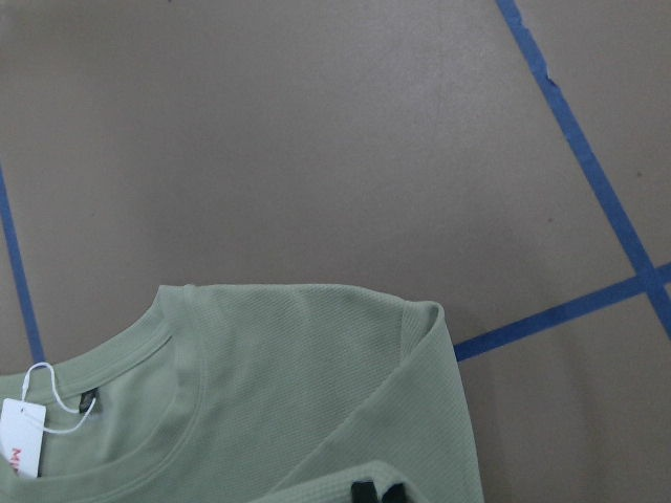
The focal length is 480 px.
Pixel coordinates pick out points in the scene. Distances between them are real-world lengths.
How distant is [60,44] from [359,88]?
0.259 m

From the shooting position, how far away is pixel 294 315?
1.021 ft

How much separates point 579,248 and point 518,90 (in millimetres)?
105

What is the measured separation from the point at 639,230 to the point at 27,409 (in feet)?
1.378

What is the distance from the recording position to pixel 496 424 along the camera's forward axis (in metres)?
0.278

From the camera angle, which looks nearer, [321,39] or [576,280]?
[576,280]

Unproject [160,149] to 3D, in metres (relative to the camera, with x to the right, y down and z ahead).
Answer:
(-0.130, -0.075, 0.359)

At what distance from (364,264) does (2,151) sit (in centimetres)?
31.5

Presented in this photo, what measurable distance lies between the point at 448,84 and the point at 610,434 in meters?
0.228

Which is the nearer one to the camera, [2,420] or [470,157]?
[470,157]

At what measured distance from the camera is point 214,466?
307mm

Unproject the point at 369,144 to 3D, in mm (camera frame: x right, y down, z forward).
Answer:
(22, -70, 322)

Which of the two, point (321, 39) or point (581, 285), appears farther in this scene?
point (321, 39)

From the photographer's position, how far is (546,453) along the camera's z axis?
0.270 m

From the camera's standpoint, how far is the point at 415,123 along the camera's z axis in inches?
12.46

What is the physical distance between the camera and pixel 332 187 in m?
0.324

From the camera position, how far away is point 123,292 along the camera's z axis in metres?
0.348

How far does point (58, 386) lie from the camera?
346 mm

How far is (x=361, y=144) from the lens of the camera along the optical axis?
323 millimetres

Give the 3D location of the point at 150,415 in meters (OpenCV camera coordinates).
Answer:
(-0.125, 0.111, 0.325)

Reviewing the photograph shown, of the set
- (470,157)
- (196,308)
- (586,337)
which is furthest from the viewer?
(196,308)

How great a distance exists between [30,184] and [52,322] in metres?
0.112

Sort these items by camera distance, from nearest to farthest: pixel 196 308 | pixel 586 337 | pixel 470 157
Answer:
pixel 586 337 → pixel 470 157 → pixel 196 308
